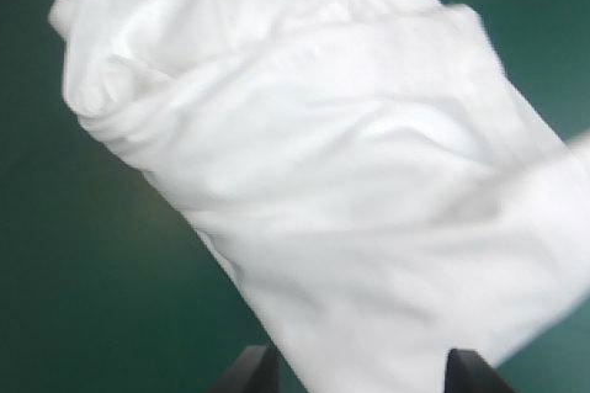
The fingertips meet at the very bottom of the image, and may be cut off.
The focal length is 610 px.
How far in the gripper's pointing direction does the T-shirt at (355, 200) lie beyond the fingertips in cm? Don't use digits.
Answer:
seventeen centimetres
